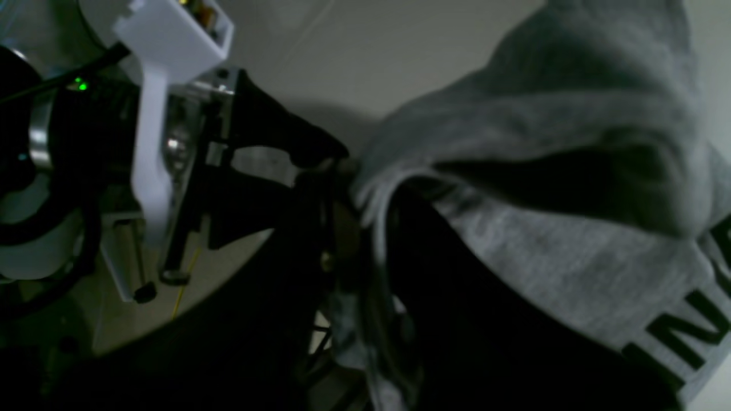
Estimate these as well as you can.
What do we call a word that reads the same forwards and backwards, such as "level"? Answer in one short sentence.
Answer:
It is called a palindrome.
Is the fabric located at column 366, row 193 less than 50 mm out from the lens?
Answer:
nope
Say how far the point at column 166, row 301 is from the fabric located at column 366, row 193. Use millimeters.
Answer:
1491
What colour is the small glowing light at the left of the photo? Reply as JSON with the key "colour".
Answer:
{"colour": "green"}
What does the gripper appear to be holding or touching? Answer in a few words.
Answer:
A piece of fabric
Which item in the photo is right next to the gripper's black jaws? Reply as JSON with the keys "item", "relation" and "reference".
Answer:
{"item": "cloth", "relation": "next to", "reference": "gripper's black jaws"}
